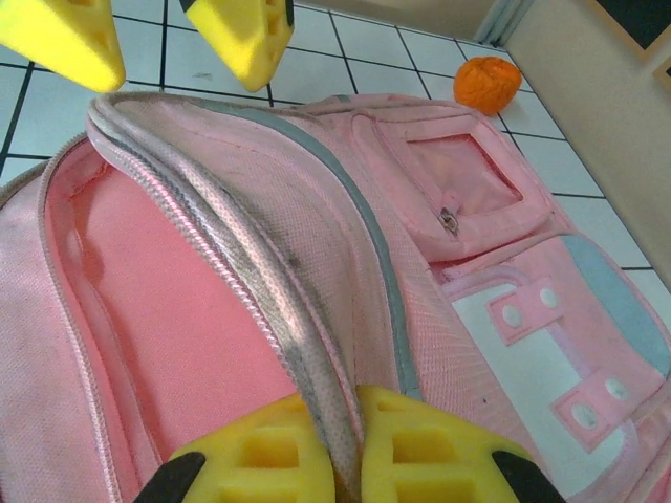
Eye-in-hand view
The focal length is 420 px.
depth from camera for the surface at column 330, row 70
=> approx. 47.0 cm
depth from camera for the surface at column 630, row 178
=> approx. 50.5 cm
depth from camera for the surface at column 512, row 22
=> approx. 68.0 cm
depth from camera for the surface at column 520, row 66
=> approx. 66.8 cm
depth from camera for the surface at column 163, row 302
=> approx. 16.2 cm
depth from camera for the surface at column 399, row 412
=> approx. 7.6 cm
